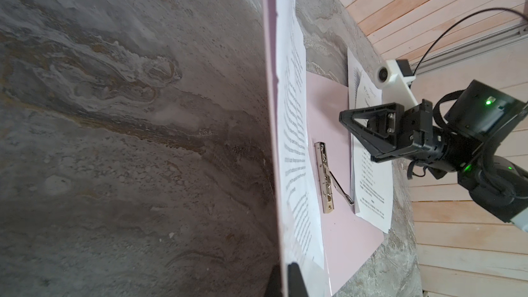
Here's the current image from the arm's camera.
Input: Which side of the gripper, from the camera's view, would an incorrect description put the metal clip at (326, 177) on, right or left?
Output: Left
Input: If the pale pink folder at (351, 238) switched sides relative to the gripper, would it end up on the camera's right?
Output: No
